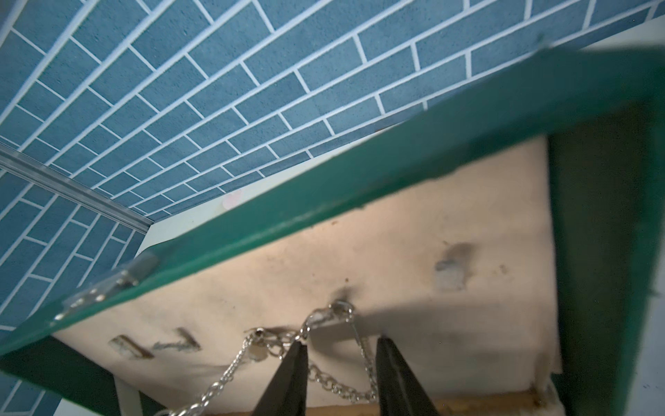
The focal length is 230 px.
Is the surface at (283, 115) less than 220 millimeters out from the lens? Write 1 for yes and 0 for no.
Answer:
0
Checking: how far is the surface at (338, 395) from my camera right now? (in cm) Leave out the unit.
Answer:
12
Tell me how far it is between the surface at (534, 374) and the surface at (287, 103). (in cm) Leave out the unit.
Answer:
39
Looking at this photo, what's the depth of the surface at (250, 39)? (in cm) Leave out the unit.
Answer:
30
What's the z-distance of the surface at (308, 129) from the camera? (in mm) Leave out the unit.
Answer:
409
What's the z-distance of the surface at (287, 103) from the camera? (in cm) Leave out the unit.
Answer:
37
